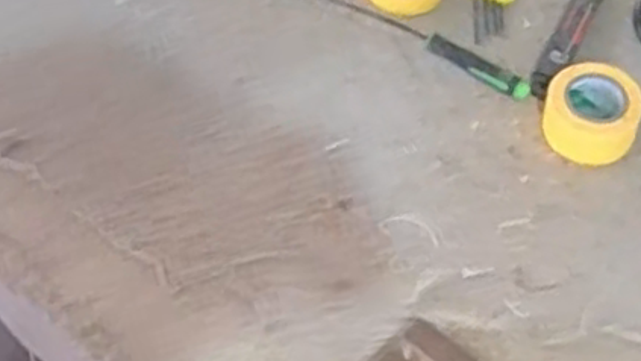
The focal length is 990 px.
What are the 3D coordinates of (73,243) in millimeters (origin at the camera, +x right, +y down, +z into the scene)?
(-161, 41, 667)

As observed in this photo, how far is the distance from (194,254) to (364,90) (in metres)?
0.181

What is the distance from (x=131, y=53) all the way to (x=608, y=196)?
1.223 ft

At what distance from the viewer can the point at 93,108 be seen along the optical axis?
0.740m

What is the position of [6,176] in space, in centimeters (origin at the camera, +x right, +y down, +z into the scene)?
(-21.4, -0.3, 70.1)

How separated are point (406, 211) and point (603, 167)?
0.142 meters

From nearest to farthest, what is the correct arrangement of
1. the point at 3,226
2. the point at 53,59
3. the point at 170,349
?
the point at 170,349 < the point at 3,226 < the point at 53,59

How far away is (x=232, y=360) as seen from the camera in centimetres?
60.8

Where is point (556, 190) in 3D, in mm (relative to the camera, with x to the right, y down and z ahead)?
(162, 7, 668)

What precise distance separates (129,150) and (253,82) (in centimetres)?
10.4

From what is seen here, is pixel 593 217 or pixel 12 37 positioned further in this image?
pixel 12 37

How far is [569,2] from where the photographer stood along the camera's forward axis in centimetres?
77.3

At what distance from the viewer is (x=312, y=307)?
628mm

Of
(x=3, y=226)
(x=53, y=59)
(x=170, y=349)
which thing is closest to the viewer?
(x=170, y=349)

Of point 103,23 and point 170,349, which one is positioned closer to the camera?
point 170,349

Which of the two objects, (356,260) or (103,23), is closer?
(356,260)

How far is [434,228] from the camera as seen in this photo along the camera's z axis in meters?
0.652

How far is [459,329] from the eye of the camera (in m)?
0.605

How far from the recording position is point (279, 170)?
2.278ft

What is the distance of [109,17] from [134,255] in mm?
225

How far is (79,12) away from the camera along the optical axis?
31.31 inches

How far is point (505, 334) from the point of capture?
1.977ft

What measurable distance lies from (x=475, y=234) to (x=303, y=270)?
0.114 m
